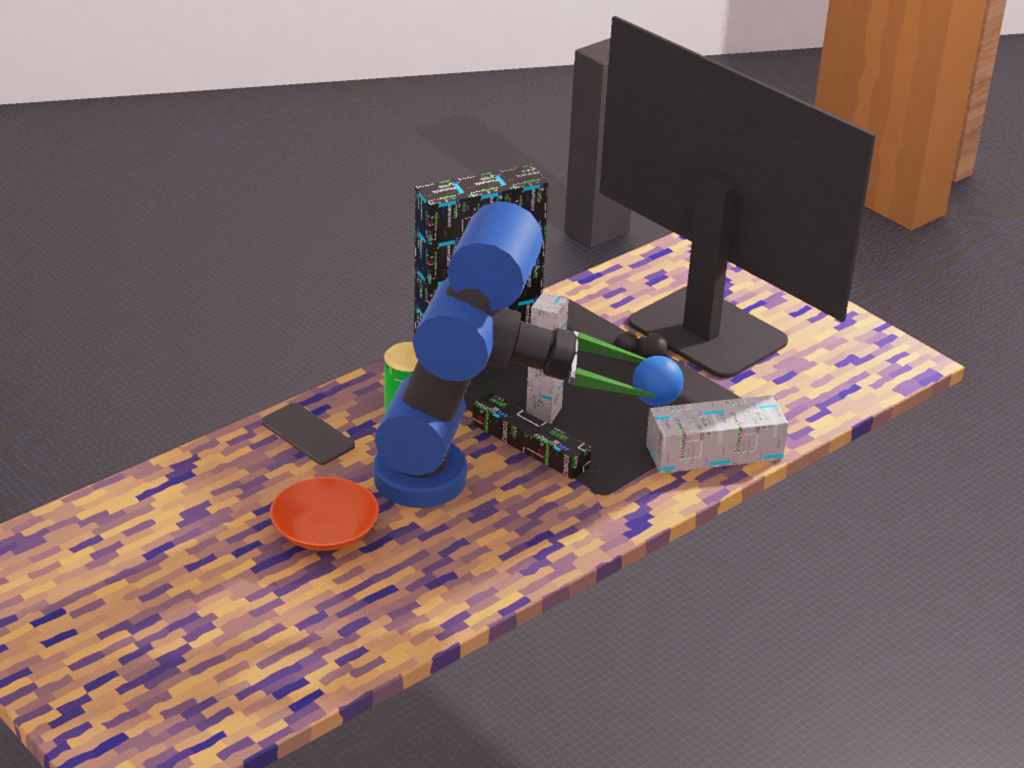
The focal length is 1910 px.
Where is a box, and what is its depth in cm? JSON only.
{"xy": [716, 433], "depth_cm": 273.5}
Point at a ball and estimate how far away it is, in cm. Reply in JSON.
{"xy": [658, 380], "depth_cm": 249.7}
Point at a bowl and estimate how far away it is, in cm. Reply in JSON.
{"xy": [324, 512], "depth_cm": 265.3}
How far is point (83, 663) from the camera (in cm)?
240.0
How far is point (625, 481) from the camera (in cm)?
273.7
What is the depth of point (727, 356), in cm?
299.1
